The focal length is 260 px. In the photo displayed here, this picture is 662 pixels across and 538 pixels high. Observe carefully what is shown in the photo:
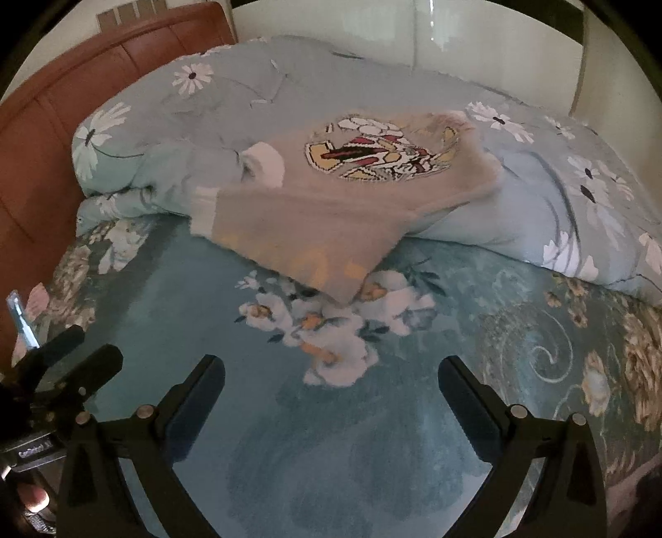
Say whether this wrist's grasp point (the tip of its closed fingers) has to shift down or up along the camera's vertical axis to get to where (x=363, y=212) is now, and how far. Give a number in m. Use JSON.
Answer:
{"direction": "up", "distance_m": 0.126}

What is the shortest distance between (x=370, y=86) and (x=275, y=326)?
2.417 ft

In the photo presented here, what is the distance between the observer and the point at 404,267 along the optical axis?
1.010 feet

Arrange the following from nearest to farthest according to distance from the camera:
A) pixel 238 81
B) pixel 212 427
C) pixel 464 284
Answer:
pixel 212 427
pixel 464 284
pixel 238 81

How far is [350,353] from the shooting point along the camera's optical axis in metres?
0.251

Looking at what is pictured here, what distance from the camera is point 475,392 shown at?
0.244 feet

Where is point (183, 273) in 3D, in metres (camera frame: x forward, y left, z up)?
(0.329, 0.216, 0.015)

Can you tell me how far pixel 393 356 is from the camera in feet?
0.806

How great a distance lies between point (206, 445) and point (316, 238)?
0.905 feet

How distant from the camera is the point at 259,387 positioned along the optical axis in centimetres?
23.8

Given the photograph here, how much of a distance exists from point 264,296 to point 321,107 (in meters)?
0.516

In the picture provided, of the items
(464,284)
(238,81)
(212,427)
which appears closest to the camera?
(212,427)

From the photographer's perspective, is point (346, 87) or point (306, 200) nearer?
point (306, 200)

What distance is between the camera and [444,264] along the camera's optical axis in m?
0.304

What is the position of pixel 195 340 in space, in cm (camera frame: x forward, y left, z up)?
(27.2, 16.4, -6.9)

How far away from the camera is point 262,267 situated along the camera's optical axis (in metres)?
0.322

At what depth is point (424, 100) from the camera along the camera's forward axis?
0.525 metres

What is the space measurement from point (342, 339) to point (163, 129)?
57.2cm

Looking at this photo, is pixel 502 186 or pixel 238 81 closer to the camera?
pixel 502 186

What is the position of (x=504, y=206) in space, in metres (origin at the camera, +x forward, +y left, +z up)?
(0.290, -0.251, 0.112)

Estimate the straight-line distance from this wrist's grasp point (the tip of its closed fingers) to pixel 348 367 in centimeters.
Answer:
12.5

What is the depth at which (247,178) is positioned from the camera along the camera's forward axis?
1.155ft

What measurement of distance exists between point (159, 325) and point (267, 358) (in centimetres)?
17.4

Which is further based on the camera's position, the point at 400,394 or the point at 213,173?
the point at 213,173

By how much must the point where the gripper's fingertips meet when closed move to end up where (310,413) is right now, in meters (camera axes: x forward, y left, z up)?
(0.091, 0.019, -0.087)

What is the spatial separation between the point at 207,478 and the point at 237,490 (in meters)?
0.037

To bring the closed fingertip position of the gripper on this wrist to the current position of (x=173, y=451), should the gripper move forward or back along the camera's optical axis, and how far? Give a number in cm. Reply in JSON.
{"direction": "back", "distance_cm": 7.5}
